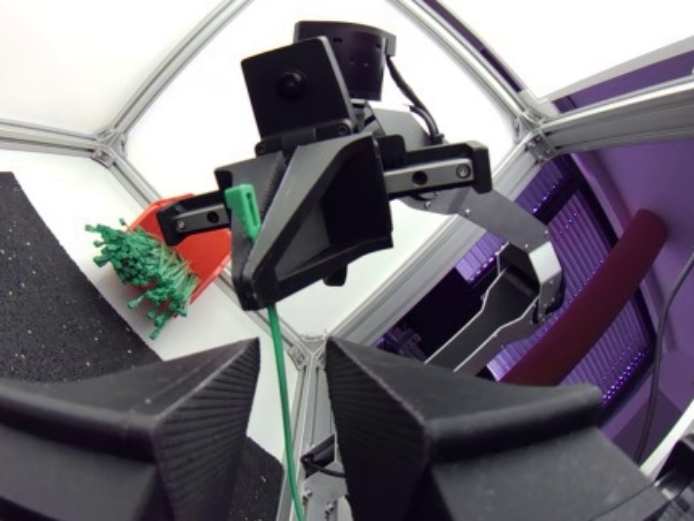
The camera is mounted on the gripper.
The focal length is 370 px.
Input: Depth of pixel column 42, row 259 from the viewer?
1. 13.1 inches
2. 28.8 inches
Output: 1. 13.1 inches
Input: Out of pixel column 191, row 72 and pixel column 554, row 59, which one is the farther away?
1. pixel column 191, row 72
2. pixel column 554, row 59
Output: 1. pixel column 191, row 72
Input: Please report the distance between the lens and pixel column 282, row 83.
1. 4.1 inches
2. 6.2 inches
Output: 2. 6.2 inches
